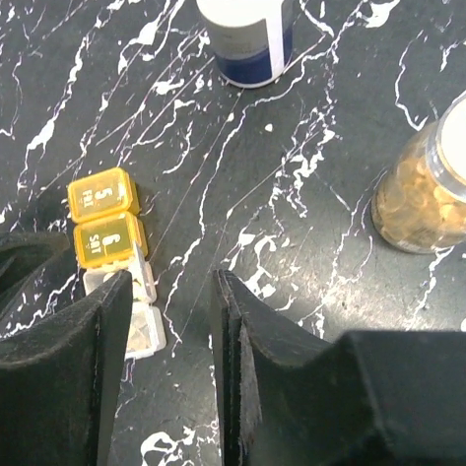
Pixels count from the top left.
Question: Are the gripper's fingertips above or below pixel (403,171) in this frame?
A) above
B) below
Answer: B

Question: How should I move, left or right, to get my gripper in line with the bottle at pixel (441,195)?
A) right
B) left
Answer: A

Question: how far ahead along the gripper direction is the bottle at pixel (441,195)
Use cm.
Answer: 1.7 centimeters

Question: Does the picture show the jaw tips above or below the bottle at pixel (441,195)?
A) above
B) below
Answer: B

